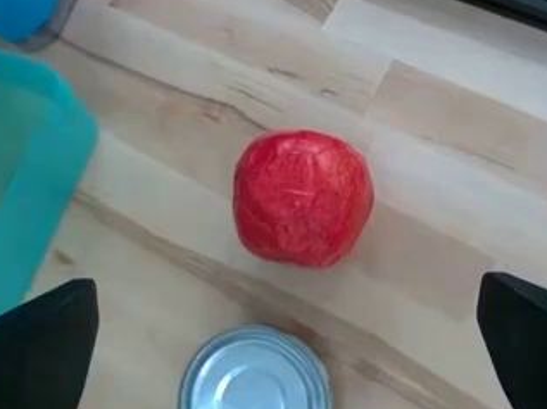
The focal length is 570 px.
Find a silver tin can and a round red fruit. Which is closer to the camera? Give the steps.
Silver tin can: at (252, 408), depth ≈ 31.0 cm
Round red fruit: at (302, 199), depth ≈ 28.2 cm
Depths: 28.2 < 31.0
Closer: round red fruit
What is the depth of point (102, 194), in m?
0.398
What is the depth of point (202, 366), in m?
0.320
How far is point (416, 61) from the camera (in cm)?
35.9
